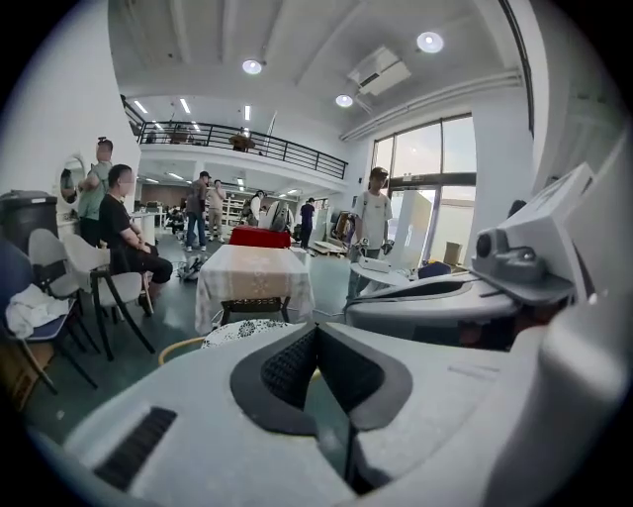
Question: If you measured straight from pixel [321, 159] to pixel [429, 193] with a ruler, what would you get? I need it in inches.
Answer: 159.5 inches.

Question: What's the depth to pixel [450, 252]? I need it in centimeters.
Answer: 241.9 centimeters.

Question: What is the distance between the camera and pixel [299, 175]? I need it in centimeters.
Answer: 508.1 centimeters.

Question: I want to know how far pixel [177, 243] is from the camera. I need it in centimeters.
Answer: 298.2 centimeters.

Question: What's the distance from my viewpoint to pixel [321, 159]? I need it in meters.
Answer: 5.356 meters.

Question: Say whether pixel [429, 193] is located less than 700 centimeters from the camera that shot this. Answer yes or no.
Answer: Yes.

